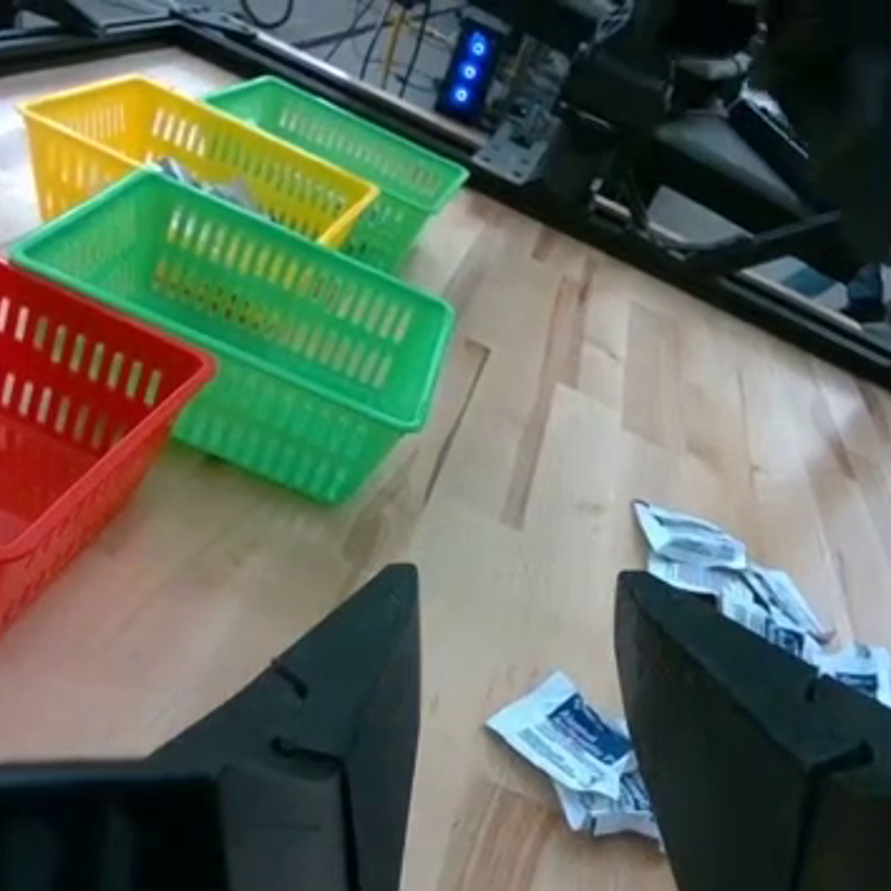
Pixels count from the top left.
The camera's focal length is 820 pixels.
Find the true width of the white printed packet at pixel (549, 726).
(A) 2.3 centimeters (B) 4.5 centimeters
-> (B) 4.5 centimeters
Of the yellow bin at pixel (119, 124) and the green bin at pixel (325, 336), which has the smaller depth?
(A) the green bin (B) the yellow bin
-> (A) the green bin
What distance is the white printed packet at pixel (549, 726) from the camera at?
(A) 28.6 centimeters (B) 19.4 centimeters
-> (A) 28.6 centimeters
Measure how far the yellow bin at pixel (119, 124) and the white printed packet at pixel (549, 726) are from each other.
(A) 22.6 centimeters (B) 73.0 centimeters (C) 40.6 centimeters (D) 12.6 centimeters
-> (C) 40.6 centimeters
